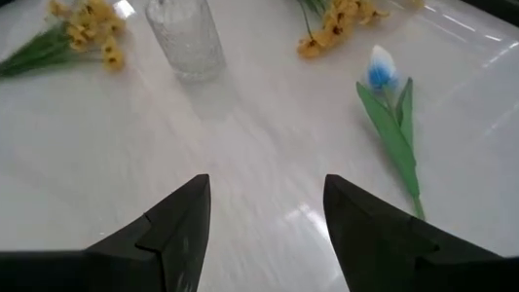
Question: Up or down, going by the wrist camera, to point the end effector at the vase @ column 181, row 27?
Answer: Up

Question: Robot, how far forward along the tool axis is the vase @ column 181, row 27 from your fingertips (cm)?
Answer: 22.9 cm

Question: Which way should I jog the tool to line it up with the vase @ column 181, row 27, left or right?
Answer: Left

